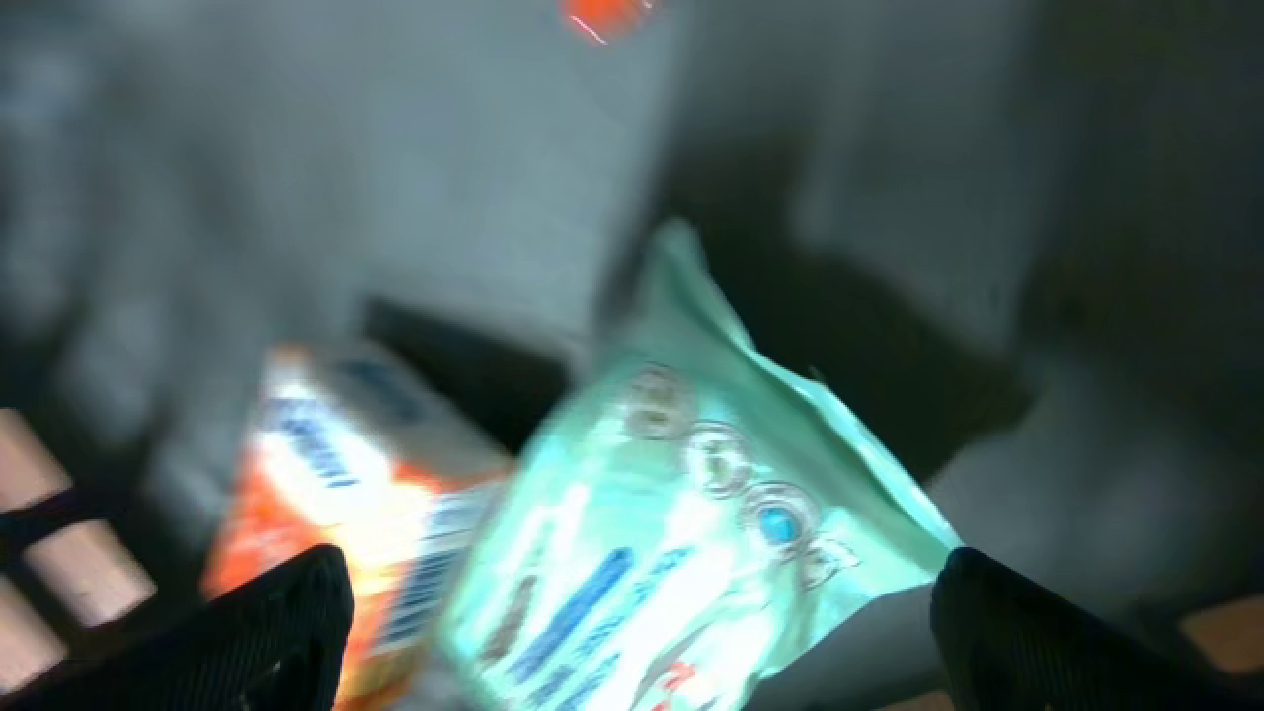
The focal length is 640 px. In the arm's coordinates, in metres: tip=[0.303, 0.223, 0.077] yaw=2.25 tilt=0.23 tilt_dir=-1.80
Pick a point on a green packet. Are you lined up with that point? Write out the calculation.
Green packet: pixel (713, 516)
Going straight down, the gripper lands at: (656, 483)
Error right in the image: about 0.011 m
Error up in the image: about -0.005 m
Image right, in the arm's axes = (cos(yaw), sin(yaw)) = (cos(2.25), sin(2.25)) = (-0.628, 0.778)
Image up, in the arm's axes = (-sin(yaw), cos(yaw)) = (-0.778, -0.628)
Move = error right * image right + error up * image up = 0.011 * (-0.628, 0.778) + (-0.005) * (-0.778, -0.628) = (-0.003, 0.012) m
New position = tip + move = (0.303, 0.223) + (-0.003, 0.012) = (0.300, 0.235) m
Distance to move = sqrt((-0.003)^2 + 0.012^2) = 0.012 m
Lined up (within 0.02 m)? 0.012 < 0.02, so yes
